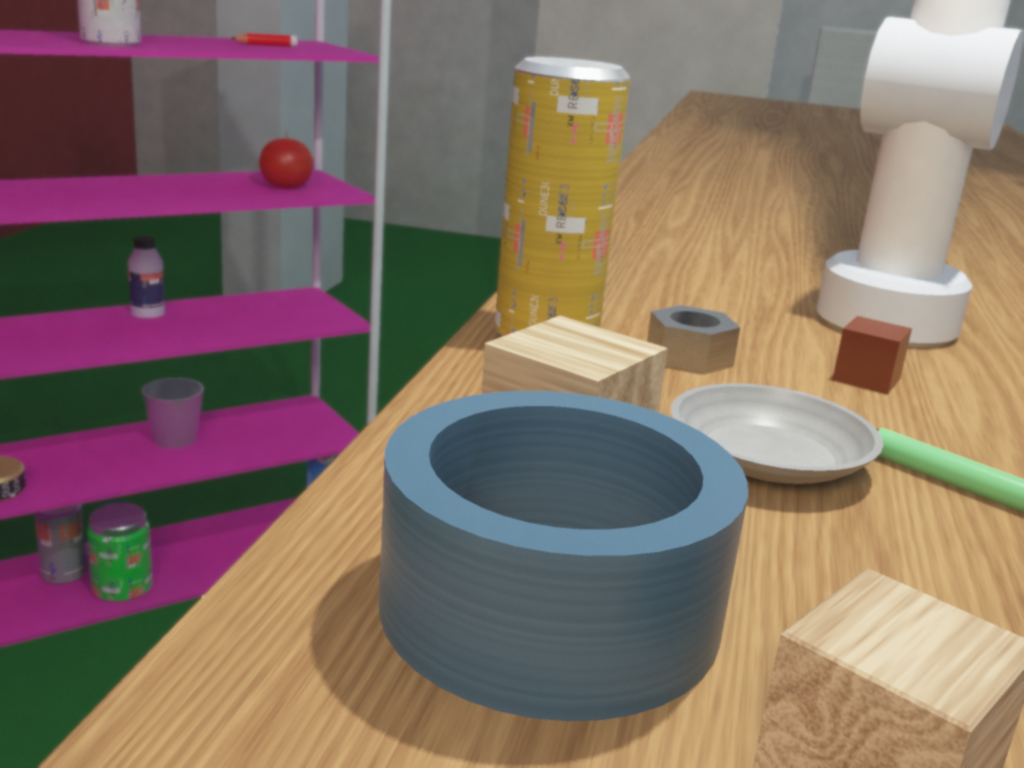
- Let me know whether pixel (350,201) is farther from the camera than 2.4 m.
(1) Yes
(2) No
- 2
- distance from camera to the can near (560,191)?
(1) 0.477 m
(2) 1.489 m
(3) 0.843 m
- 1
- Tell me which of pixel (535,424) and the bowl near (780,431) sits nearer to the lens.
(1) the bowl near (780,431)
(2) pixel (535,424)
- 2
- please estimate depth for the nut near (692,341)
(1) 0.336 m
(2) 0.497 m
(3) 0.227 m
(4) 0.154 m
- 2
